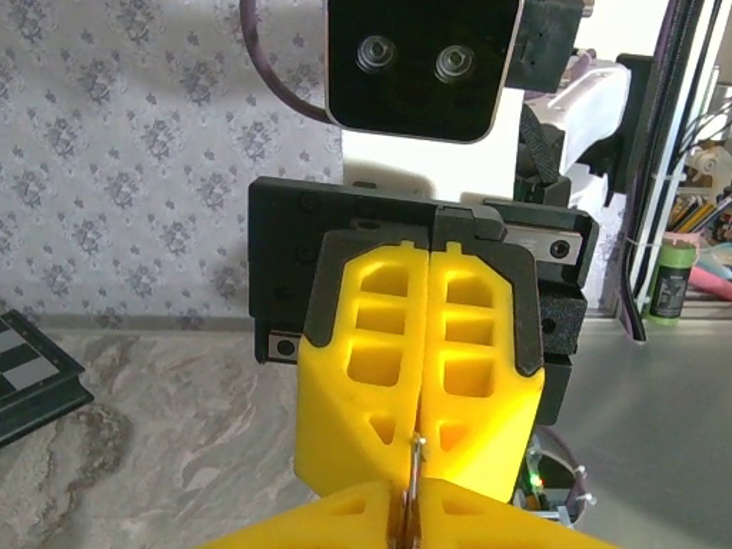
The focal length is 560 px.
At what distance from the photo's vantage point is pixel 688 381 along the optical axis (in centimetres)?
63.4

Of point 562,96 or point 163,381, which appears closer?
point 562,96

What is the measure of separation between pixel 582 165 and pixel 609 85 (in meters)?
0.075

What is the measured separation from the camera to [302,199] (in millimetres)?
153

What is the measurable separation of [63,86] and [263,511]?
20.71 inches

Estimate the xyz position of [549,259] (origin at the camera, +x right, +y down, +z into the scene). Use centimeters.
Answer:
(5.5, -0.4, 16.5)

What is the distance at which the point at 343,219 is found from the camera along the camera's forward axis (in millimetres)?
156

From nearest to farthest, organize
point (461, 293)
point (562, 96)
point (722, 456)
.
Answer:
point (461, 293), point (562, 96), point (722, 456)

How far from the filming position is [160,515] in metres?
0.481

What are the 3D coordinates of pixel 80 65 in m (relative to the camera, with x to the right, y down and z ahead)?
(-0.320, -0.235, 0.654)

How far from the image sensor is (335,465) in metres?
0.106

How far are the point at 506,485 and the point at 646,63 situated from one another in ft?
1.419

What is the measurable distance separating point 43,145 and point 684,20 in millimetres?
740

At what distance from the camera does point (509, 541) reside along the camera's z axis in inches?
2.69

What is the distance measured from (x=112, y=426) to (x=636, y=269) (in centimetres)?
64.3

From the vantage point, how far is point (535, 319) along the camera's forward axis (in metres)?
0.122

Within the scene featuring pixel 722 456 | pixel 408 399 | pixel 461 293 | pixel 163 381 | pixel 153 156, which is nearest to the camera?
pixel 408 399

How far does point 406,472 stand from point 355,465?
0.011 metres

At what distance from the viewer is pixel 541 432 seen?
55.7 centimetres

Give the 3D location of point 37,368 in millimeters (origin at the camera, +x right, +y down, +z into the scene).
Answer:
(-343, 98, 595)

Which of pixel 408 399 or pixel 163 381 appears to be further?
pixel 163 381

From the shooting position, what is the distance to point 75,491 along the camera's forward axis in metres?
0.504

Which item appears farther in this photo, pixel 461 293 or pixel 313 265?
pixel 313 265
